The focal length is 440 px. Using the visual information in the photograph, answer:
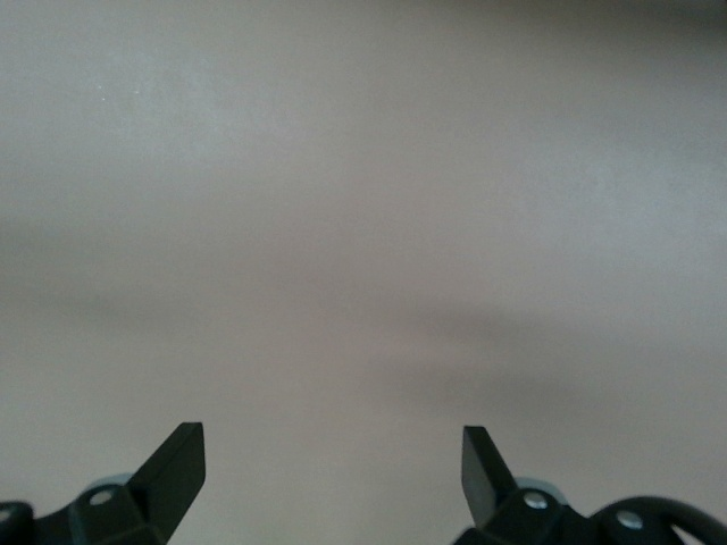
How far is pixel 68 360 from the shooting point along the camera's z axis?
0.548 meters

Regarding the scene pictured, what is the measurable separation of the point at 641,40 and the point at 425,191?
0.997 feet

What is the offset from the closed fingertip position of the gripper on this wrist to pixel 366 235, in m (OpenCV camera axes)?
(0.011, -0.107, 0.370)

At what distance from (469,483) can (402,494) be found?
51.4 cm

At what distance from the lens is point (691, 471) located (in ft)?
1.967

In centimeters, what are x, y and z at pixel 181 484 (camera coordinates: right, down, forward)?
(-5.6, 6.3, 13.1)

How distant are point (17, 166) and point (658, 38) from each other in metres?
0.761

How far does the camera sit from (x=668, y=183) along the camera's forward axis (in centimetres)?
53.5

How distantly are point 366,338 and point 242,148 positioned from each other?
0.274 m

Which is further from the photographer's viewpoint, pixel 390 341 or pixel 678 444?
pixel 678 444

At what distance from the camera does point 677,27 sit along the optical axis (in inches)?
19.90

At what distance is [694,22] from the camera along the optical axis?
1.656ft

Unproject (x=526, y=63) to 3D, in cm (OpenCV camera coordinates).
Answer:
(18.6, -24.6, 50.7)

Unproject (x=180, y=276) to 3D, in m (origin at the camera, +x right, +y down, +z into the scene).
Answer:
(-0.227, 0.003, 0.535)

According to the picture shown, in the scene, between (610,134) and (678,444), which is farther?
(678,444)

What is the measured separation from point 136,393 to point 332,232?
0.325 meters

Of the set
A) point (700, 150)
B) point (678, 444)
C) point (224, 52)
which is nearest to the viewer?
point (224, 52)

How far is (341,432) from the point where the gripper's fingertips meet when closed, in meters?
0.437

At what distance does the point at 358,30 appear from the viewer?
496mm

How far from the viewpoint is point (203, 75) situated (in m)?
0.498

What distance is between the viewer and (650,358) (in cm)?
57.1

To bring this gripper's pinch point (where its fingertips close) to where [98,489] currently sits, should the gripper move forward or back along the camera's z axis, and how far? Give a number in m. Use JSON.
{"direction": "back", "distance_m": 0.057}

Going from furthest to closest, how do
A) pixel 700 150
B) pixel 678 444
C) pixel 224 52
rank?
1. pixel 678 444
2. pixel 700 150
3. pixel 224 52

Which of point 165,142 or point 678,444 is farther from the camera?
point 678,444

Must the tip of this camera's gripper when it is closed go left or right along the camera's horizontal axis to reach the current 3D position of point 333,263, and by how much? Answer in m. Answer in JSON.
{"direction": "left", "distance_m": 0.029}

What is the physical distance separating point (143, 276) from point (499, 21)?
0.516 meters

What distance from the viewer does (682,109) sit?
52.1 centimetres
